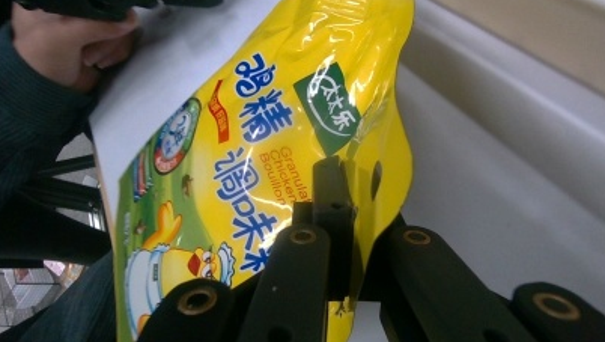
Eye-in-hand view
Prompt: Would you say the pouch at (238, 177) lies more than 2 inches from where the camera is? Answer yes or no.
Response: yes

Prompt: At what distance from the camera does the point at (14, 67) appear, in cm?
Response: ~23.5 centimeters

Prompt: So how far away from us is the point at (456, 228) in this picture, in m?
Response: ~0.121 meters

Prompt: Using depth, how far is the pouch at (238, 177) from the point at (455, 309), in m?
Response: ~0.107 meters

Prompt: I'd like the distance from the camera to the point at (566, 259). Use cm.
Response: ~10.3 centimeters

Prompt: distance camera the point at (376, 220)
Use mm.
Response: ~79 millimeters

